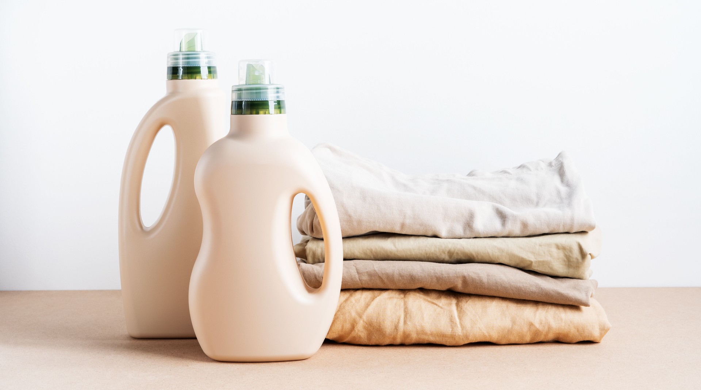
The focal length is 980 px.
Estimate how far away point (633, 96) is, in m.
1.219
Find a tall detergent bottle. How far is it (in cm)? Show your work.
Pixel: (180, 214)
Edges: (146, 336), (195, 29)
Apparent span = √((195 - 146)² + (336 - 29)²) = 311 px
Real span ≈ 29.7 cm
Depth = focal length · real span / apparent span = 980 · 29.7 / 311 = 93.6 cm
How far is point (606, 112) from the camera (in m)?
1.222
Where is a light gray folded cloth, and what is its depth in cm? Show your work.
Pixel: (451, 200)
Edges: (306, 200), (589, 202)
Apparent span = √((589 - 306)² + (202 - 200)²) = 283 px
Real span ≈ 27.2 cm
Depth = focal length · real span / apparent span = 980 · 27.2 / 283 = 94.2 cm
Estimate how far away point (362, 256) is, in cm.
93.6
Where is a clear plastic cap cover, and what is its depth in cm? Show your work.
Pixel: (256, 82)
Edges: (238, 76), (284, 90)
Apparent span = √((284 - 238)² + (90 - 76)²) = 48 px
Real span ≈ 4.2 cm
Depth = focal length · real span / apparent span = 980 · 4.2 / 48 = 85.8 cm
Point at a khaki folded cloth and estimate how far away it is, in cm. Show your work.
Pixel: (473, 251)
Edges: (294, 246), (597, 253)
Apparent span = √((597 - 294)² + (253 - 246)²) = 303 px
Real span ≈ 28.6 cm
Depth = focal length · real span / apparent span = 980 · 28.6 / 303 = 92.5 cm
